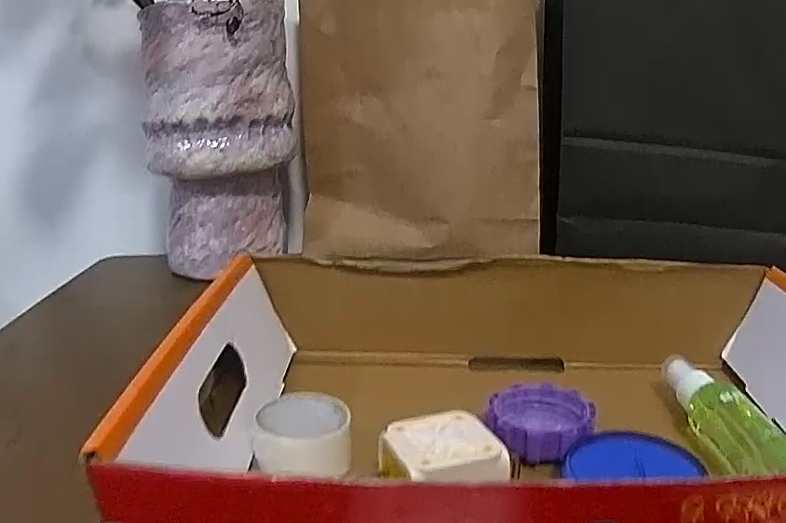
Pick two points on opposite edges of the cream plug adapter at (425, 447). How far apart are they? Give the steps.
True span ≈ 5.2 cm
Opposite edges: (378, 447), (505, 447)
Span in the image = 505 - 378 = 127 px
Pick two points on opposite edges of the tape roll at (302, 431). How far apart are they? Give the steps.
True span ≈ 4.4 cm
Opposite edges: (251, 433), (350, 436)
Span in the image = √((350 - 251)² + (436 - 433)²) = 99 px
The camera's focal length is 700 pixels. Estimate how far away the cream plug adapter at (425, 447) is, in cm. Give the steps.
Distance from the camera = focal length · true span / span in the image = 700 · 5.2 / 127 = 28.7 cm
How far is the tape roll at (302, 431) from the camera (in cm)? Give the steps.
Distance from the camera = focal length · true span / span in the image = 700 · 4.4 / 99 = 31.1 cm
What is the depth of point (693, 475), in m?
0.285
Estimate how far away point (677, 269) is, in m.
0.391
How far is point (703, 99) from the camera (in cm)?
47.9
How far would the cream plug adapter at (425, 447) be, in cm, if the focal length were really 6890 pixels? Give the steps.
Distance from the camera = focal length · true span / span in the image = 6890 · 5.2 / 127 = 282.1 cm
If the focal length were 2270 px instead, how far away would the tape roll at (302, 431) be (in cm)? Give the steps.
Distance from the camera = focal length · true span / span in the image = 2270 · 4.4 / 99 = 100.9 cm
